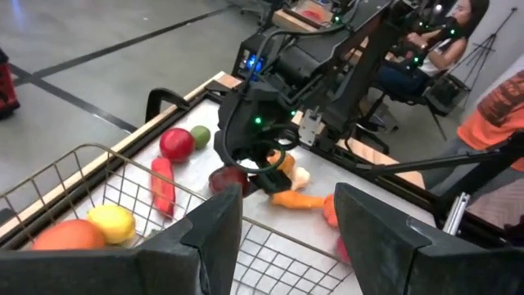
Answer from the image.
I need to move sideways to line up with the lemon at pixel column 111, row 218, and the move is 23.0 cm left.
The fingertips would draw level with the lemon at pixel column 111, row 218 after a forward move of 22.4 cm.
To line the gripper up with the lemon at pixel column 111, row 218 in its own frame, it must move 16.5 cm down.
